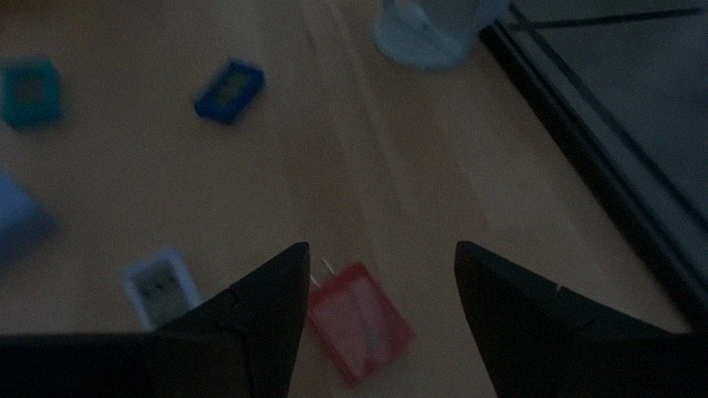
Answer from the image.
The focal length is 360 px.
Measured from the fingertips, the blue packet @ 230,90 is 253 millimetres away.
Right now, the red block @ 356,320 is 105 millimetres from the gripper tips.
